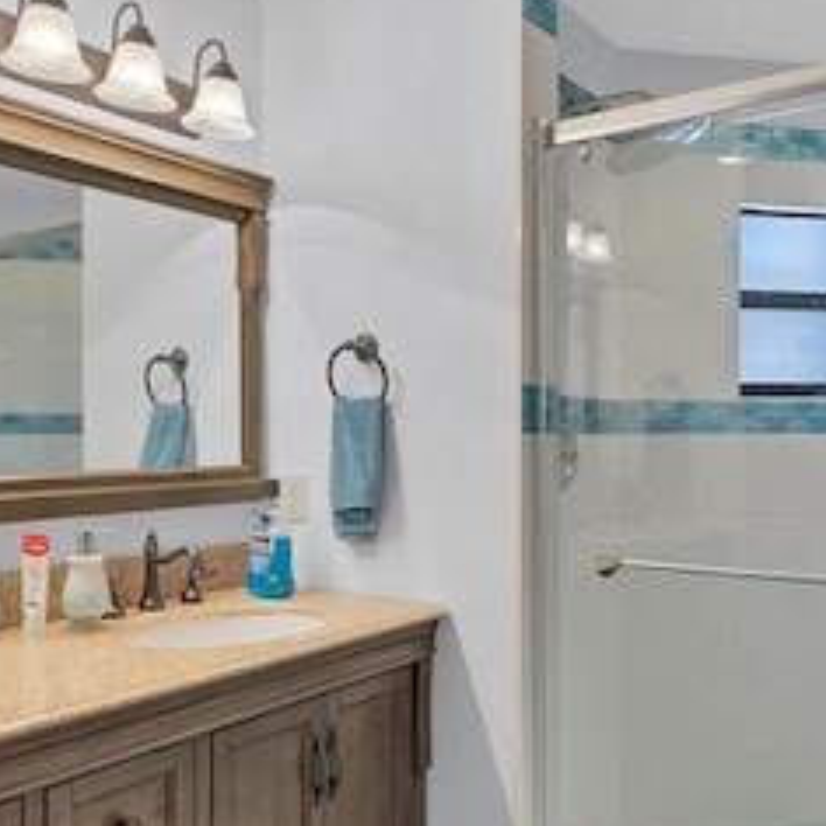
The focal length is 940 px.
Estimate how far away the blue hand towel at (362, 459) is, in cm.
219.9
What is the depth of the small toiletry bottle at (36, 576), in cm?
181.7
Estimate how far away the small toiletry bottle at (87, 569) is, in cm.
189.3
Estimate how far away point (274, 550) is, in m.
2.21
